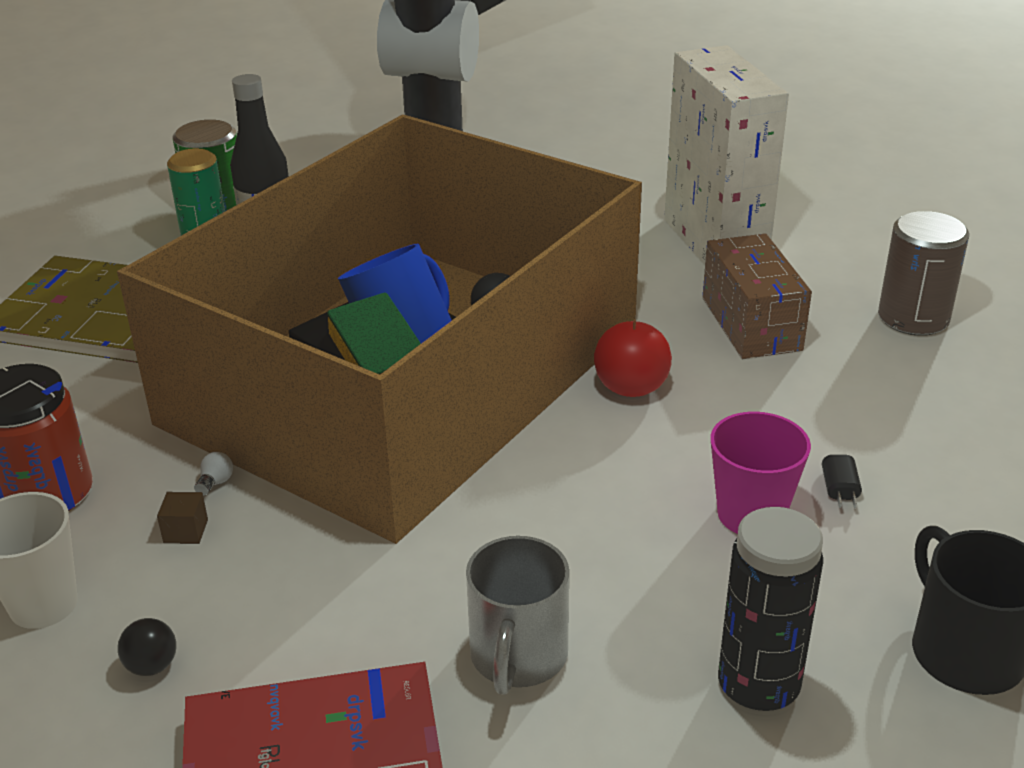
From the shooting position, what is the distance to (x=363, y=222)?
136.9 centimetres

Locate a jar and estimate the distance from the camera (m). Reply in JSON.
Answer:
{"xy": [770, 607], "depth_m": 0.848}

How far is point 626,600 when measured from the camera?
3.307 feet

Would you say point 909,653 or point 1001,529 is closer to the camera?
point 909,653

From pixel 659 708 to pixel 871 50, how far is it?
4.468ft

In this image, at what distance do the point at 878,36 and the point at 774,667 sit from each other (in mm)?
1411

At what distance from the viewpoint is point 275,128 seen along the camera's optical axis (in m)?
1.76

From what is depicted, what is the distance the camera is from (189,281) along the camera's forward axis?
1179mm

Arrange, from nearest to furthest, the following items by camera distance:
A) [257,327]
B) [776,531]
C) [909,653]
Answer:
[776,531] → [909,653] → [257,327]

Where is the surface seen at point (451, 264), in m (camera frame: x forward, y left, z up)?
(1.437, 0.069, 0.136)

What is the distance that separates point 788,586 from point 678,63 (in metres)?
0.74

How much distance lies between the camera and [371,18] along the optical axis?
2.11m

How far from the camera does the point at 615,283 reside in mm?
1256

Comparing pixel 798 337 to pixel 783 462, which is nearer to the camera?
pixel 783 462

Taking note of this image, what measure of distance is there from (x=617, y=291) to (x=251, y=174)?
0.41 m

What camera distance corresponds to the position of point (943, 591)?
89.9 centimetres

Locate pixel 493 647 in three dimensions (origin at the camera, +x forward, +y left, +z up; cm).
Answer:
(91.9, 1.3, -19.2)

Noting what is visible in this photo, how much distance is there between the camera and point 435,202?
1.40 m
